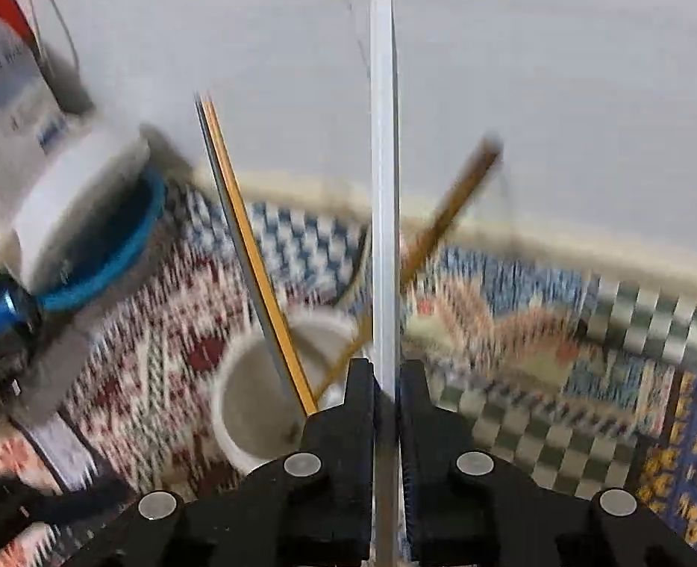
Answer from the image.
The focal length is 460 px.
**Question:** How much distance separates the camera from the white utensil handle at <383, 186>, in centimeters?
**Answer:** 10.7 cm.

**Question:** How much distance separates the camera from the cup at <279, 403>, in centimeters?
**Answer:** 25.9 cm.

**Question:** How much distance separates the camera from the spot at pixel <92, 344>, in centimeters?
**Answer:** 40.4 cm.

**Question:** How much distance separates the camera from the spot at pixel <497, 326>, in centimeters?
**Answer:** 30.1 cm.

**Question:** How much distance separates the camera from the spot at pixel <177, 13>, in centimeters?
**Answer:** 28.5 cm.

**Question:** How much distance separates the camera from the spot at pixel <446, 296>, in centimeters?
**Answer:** 32.7 cm.

